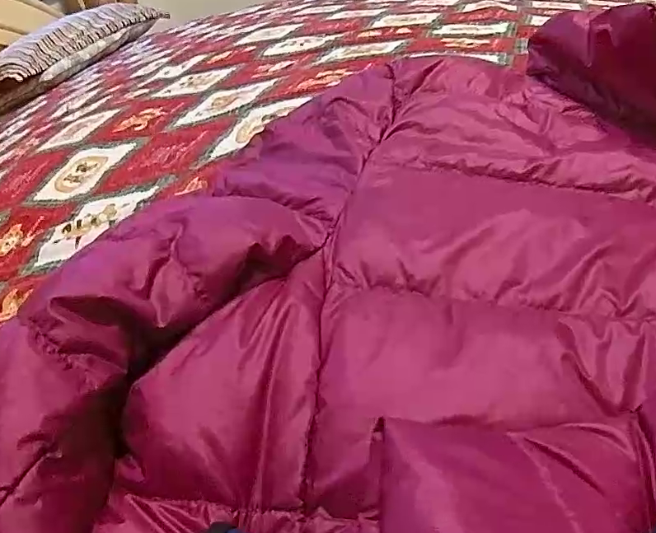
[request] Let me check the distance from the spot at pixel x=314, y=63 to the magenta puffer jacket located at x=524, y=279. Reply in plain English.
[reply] I get 40.0 cm.
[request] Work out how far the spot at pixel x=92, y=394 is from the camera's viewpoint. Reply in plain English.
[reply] Estimated at 11.6 cm.
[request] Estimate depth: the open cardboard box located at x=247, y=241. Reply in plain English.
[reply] I don't see an open cardboard box.
